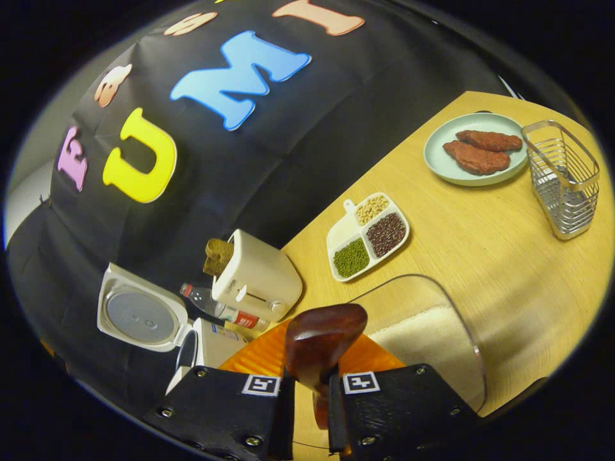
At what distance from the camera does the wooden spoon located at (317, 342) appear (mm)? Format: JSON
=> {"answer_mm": 67}
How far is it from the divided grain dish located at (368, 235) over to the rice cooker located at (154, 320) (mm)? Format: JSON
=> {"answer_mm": 537}
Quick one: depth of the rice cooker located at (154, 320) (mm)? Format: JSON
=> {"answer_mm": 353}
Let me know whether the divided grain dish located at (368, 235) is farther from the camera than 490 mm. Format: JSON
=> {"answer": false}
